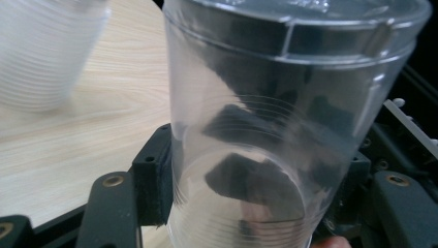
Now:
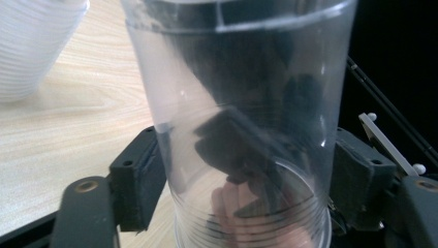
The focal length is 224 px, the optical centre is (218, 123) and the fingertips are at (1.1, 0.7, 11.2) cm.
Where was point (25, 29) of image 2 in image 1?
[53, 42]
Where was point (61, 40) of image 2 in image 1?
[85, 50]
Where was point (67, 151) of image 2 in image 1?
[99, 154]
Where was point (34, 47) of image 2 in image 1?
[62, 58]
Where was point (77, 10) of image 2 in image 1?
[99, 19]
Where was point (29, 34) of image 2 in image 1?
[57, 46]
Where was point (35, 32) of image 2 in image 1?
[62, 44]
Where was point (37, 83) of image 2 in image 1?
[68, 91]
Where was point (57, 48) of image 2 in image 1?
[82, 57]
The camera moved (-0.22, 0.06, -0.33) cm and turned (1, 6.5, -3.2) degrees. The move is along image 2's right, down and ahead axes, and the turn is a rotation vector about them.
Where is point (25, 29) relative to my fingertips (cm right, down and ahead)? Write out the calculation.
Same point in image 1: (53, 42)
Lens distortion: small
Without the rotation = (53, 42) rotated by (-1, -6.5, 3.2) degrees = (17, 28)
Shift in x = 17 - 25 = -8 px, too small to triangulate
Depth by eye ≈ 14.1 cm
Right of the camera = (x - centre x) * depth / focal length = (25 - 218) * 14.1 / 224 = -12.1 cm
Down from the camera = (y - centre y) * depth / focal length = (29 - 123) * 14.1 / 224 = -5.9 cm
From the fingertips = (right, down, depth) - fingertips = (-12.1, -5.9, 14.1) - (1.1, 0.7, 11.2) = (-13.2, -6.6, 2.9) cm
Between the fingers? no
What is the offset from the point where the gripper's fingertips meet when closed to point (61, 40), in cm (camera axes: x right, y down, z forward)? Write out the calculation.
Same point in image 1: (85, 50)
Lens distortion: small
Without the rotation = (85, 50) rotated by (-1, -6.5, 3.2) degrees = (54, 40)
Shift in x = 54 - 61 = -7 px, too small to triangulate
Depth by eye ≈ 16.6 cm
Right of the camera = (x - centre x) * depth / focal length = (61 - 218) * 16.6 / 224 = -11.6 cm
Down from the camera = (y - centre y) * depth / focal length = (40 - 123) * 16.6 / 224 = -6.2 cm
From the fingertips = (right, down, depth) - fingertips = (-11.6, -6.2, 16.6) - (1.1, 0.7, 11.2) = (-12.7, -6.9, 5.4) cm
Between the fingers? no
